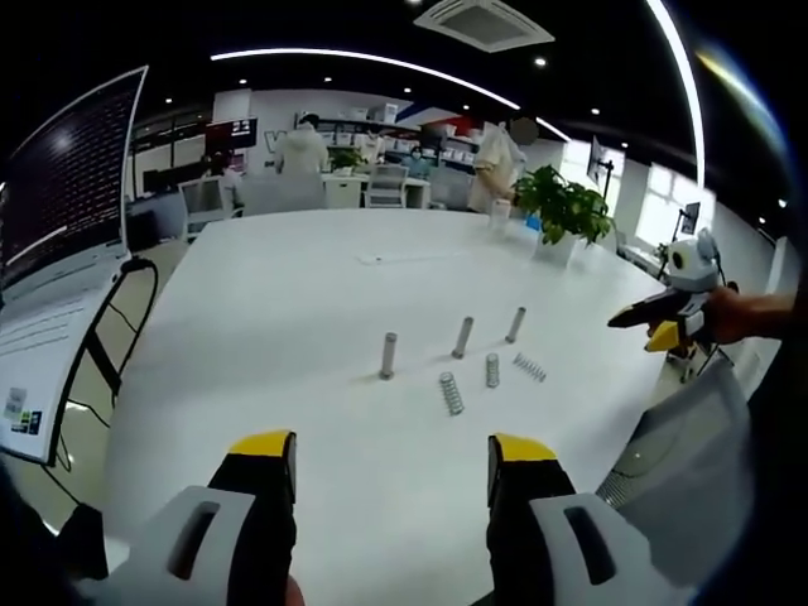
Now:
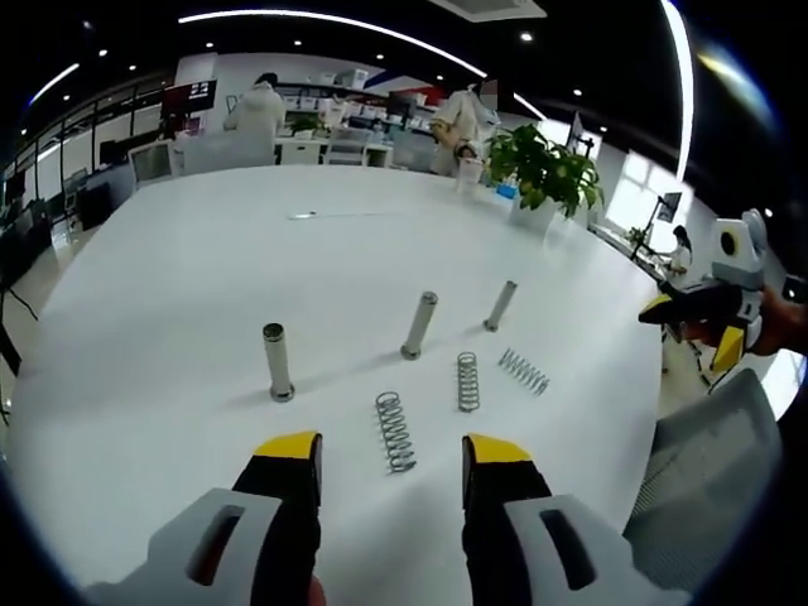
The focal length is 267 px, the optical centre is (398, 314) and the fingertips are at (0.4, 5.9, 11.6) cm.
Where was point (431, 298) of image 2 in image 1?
[470, 320]
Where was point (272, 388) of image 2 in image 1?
[381, 371]
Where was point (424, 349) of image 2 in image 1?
[466, 352]
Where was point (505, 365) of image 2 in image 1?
[518, 363]
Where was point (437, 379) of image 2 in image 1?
[474, 370]
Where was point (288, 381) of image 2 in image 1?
[390, 367]
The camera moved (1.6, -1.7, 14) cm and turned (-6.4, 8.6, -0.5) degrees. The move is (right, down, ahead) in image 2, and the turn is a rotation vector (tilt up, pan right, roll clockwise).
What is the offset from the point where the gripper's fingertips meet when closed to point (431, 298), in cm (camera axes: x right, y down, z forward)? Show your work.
In image 1: (470, 320)
Lens distortion: small
With the camera's turn undone = (470, 320) rotated by (6.4, -8.6, 0.5) degrees = (429, 291)
Parallax in y = 291 − 298 = -7 px, too small to triangulate
Depth ≈ 18.3 cm
Right of the camera = (x − centre x) × depth / focal length = (431 − 398) × 18.3 / 267 = 2.3 cm
Down from the camera = (y − centre y) × depth / focal length = (298 − 314) × 18.3 / 267 = -1.1 cm
Offset = (right, down, depth) − fingertips = (2.3, -1.1, 18.3) − (0.4, 5.9, 11.6) = (1.9, -7.0, 6.7) cm
Would closing now pinch that exact spot? no
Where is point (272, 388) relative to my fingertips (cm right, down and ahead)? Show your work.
In image 1: (381, 371)
Lens distortion: too large to triangulate
Depth ≈ 15.7 cm
Right of the camera ≈ -8.3 cm
Down from the camera ≈ 4.8 cm
Offset = (right, down, depth) − fingertips = (-8.3, 4.8, 15.7) − (0.4, 5.9, 11.6) = (-8.7, -1.1, 4.1) cm
Would closing now pinch that exact spot? no
